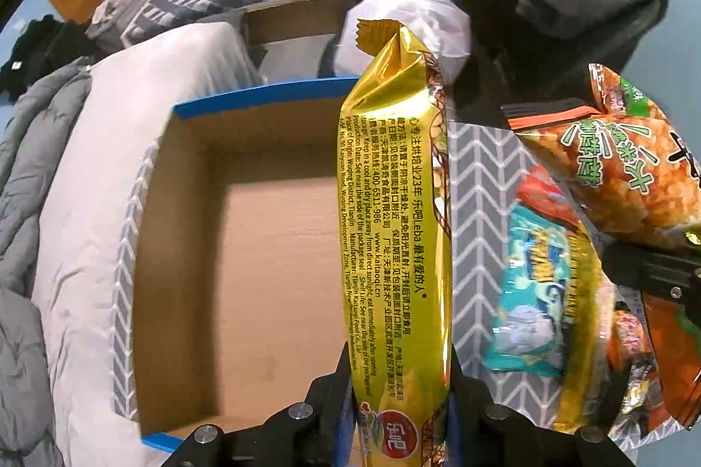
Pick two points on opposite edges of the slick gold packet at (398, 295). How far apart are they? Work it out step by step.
Real size ≈ 2.9 cm
Edges: (344, 298), (451, 294)
Size in pixels = sqrt((451 - 344)^2 + (298 - 294)^2) = 107 px
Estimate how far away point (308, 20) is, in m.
1.071
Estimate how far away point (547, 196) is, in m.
0.288
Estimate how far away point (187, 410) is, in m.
0.238
